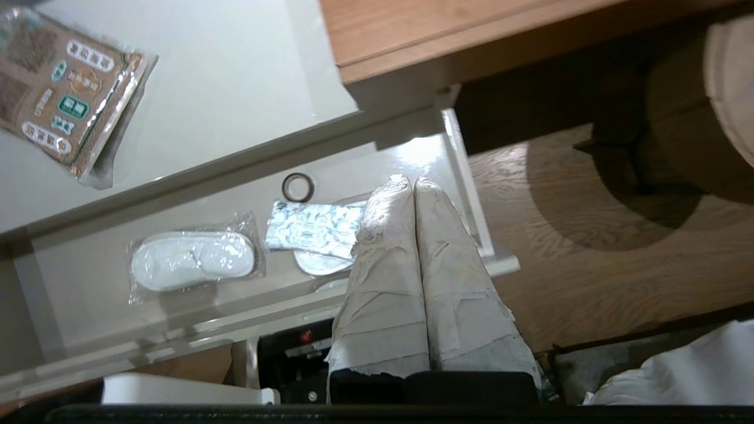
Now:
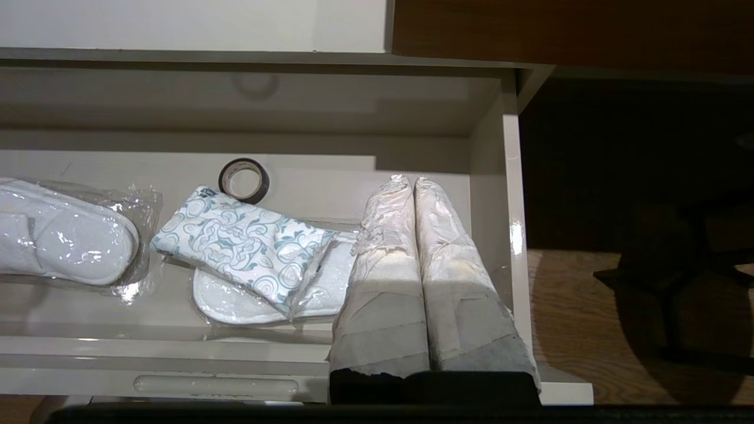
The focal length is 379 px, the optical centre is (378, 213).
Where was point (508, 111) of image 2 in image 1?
[445, 106]
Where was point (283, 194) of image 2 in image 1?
[324, 187]
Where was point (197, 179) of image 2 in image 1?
[269, 196]
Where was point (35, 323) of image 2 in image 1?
[219, 305]
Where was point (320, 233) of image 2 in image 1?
[358, 210]
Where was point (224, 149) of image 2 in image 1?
[276, 169]
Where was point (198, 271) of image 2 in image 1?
[295, 251]
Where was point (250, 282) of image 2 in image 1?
[330, 252]
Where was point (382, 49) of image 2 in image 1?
[357, 109]
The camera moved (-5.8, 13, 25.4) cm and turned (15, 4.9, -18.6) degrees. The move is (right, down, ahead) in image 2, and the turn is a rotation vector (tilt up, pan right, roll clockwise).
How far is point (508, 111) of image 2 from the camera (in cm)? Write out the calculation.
Match in image 1: (445, 106)
Lens distortion: small
Without the rotation = (445, 106) rotated by (-15, -4.9, 18.6) degrees = (424, 227)
Disparity in y = 227 - 111 = 116 px
Pixels from centre = 227 - 213 = 14 px
Depth = (focal length * move down - pixels from centre * move ahead) / disparity = (379 * 13 - 14 * 25.4) / 116 = (4927 - 355.6) / 116 = 4571.4 / 116 = 39.4 cm
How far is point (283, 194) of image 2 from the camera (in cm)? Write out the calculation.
Match in image 1: (324, 187)
Lens distortion: small
Without the rotation = (324, 187) rotated by (-15, -4.9, 18.6) degrees = (285, 264)
Disparity in y = 264 - 194 = 70 px
Pixels from centre = 264 - 213 = 51 px
Depth = (focal length * move down - pixels from centre * move ahead) / disparity = (379 * 13 - 51 * 25.4) / 70 = (4927 - 1295.4) / 70 = 3631.6 / 70 = 51.9 cm
